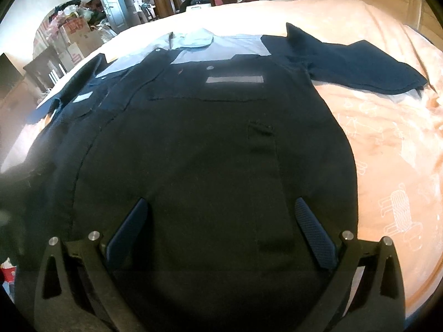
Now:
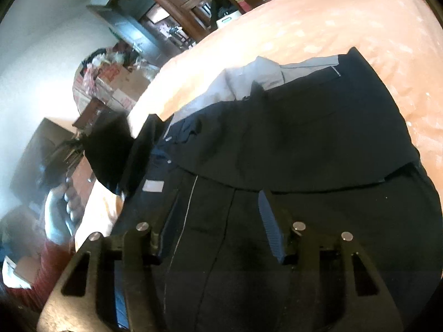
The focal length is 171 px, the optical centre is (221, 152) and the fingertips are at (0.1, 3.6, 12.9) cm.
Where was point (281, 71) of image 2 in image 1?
[213, 37]
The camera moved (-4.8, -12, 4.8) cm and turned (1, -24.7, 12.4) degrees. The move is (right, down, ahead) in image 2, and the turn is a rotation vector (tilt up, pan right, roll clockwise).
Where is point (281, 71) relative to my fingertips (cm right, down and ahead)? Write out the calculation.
In image 1: (213, 37)
Lens distortion: too large to triangulate
Depth ≈ 28.3 cm
Right of the camera ≈ 11.5 cm
Down from the camera ≈ -15.3 cm
From the fingertips = (right, down, depth) - fingertips = (11.5, -15.3, 28.3) - (0.1, 3.6, 12.9) = (11.4, -18.9, 15.4) cm
Between the fingers? no
